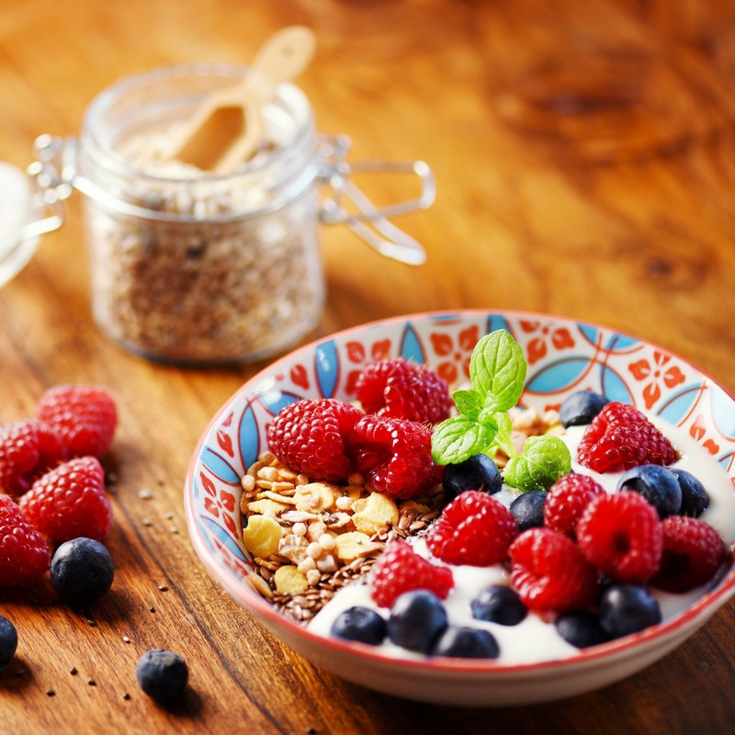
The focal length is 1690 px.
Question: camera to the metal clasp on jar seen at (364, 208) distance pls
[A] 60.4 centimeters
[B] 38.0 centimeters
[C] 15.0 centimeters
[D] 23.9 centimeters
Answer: [A]

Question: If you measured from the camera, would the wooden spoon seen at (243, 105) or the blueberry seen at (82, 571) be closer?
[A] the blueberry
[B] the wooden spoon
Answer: [A]

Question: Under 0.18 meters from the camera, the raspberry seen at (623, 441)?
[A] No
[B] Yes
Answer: [A]

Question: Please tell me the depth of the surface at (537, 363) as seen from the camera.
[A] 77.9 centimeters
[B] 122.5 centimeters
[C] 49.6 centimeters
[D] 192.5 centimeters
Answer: [C]

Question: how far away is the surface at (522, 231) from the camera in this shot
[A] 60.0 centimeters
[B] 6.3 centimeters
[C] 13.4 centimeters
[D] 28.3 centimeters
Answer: [A]

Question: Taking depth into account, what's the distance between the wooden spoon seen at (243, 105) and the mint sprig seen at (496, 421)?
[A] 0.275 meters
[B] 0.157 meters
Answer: [B]

